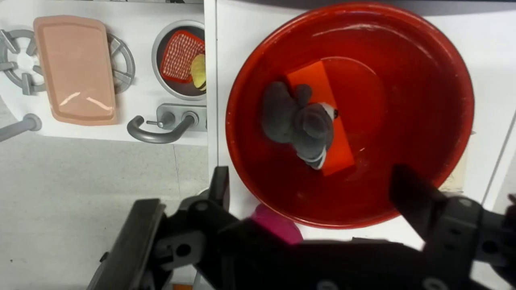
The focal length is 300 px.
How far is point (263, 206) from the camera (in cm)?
26.4
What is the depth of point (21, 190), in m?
1.34
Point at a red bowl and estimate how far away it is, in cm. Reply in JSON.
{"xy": [398, 77], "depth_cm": 21.8}
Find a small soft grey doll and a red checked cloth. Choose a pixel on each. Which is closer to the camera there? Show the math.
Small soft grey doll: at (296, 121), depth ≈ 20.5 cm
Red checked cloth: at (185, 45), depth ≈ 61.8 cm
Comparison: 20.5 < 61.8
Closer: small soft grey doll
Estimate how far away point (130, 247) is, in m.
0.09
